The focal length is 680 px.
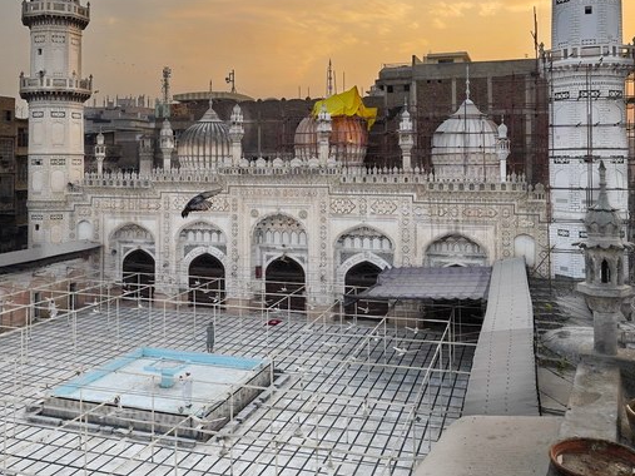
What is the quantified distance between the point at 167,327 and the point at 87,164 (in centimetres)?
2618

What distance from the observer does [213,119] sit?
35466 mm

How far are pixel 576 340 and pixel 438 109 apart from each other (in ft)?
76.1

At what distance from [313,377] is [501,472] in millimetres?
15214

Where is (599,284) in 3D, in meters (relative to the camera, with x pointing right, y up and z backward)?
(4.90, -0.77, -12.57)

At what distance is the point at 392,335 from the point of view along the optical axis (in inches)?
1003

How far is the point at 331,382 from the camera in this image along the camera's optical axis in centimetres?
2066

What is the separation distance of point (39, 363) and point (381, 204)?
14.3 meters

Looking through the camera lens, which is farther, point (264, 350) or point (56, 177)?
point (56, 177)

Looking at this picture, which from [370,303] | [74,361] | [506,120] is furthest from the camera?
[506,120]

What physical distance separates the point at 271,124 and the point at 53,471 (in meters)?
29.8

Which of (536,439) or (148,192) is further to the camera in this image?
(148,192)

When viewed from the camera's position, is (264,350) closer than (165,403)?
No

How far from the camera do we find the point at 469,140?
30.4 m

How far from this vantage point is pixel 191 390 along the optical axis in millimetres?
18333

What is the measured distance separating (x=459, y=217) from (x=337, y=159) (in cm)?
709

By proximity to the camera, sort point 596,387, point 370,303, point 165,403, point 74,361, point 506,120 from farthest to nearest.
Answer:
point 506,120 > point 370,303 > point 74,361 > point 165,403 > point 596,387

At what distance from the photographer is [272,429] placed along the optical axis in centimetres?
1699

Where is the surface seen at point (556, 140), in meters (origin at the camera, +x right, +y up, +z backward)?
(8.77, 3.66, -25.79)

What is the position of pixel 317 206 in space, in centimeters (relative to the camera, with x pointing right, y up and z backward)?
(-5, 140, -2883)

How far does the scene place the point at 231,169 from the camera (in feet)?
98.1

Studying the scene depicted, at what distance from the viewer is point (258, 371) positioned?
65.1 ft

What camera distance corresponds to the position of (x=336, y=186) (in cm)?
2853
